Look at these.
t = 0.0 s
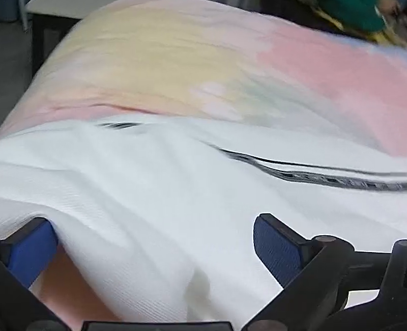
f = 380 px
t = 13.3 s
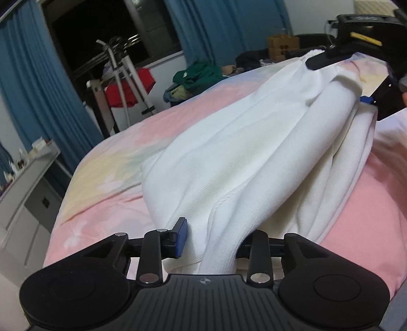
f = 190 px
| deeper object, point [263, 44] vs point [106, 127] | point [263, 44] |
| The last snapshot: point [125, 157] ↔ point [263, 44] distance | 186.9 centimetres |
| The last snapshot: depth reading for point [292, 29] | 143.9 centimetres |
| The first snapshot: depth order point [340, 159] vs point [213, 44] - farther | point [213, 44] |
